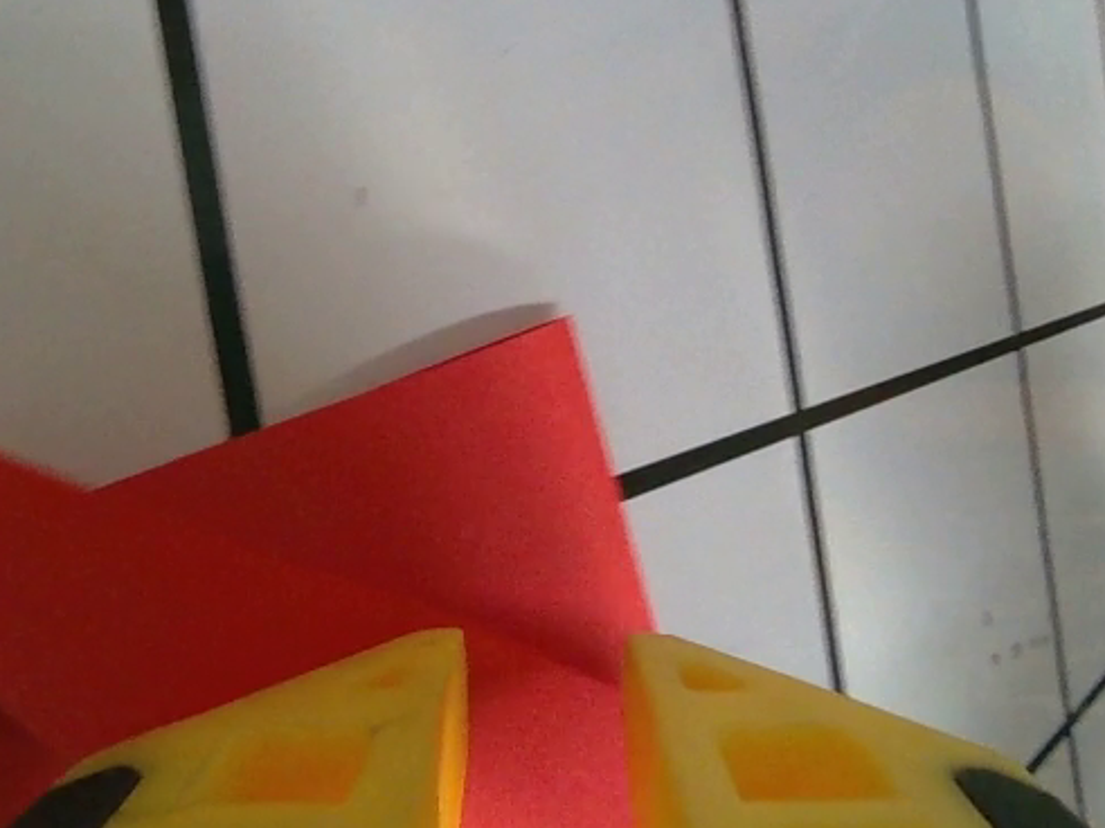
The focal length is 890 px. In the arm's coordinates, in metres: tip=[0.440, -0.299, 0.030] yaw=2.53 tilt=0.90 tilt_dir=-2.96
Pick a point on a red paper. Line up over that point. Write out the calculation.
Red paper: at (376, 505)
Going straight down, the gripper lands at: (443, 650)
Gap right in the image: about -0.011 m
Gap up in the image: about 0.017 m
Image right, in the arm's axes = (cos(yaw), sin(yaw)) = (cos(2.53), sin(2.53)) = (-0.819, 0.574)
Image up, in the arm's axes = (-sin(yaw), cos(yaw)) = (-0.574, -0.819)
Move = gap right * image right + gap up * image up = -0.011 * (-0.819, 0.574) + 0.017 * (-0.574, -0.819) = (-0.001, -0.020) m
Goal = tip + move = (0.440, -0.299) + (-0.001, -0.020) = (0.439, -0.319) m
Length of the move = sqrt((-0.001)^2 + (-0.020)^2) = 0.02002 m
Lined up to begin with (within 0.02 m)? 0.02002 >= 0.02, so no
